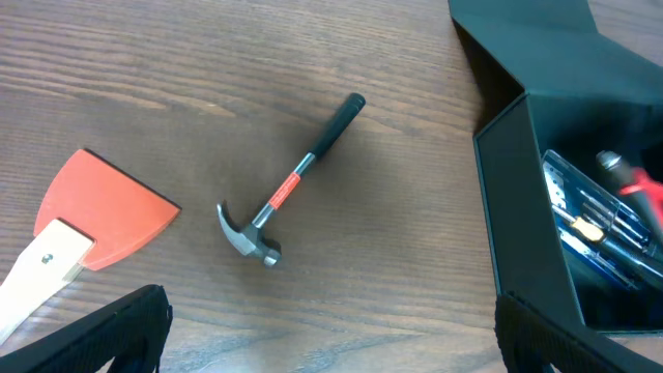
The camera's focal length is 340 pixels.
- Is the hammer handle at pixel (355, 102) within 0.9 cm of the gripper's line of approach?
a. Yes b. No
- b. No
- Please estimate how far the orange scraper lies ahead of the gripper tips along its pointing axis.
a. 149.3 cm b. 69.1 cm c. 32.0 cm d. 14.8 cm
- d. 14.8 cm
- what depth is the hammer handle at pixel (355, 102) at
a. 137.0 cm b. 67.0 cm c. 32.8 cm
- c. 32.8 cm
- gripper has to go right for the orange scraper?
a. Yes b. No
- b. No
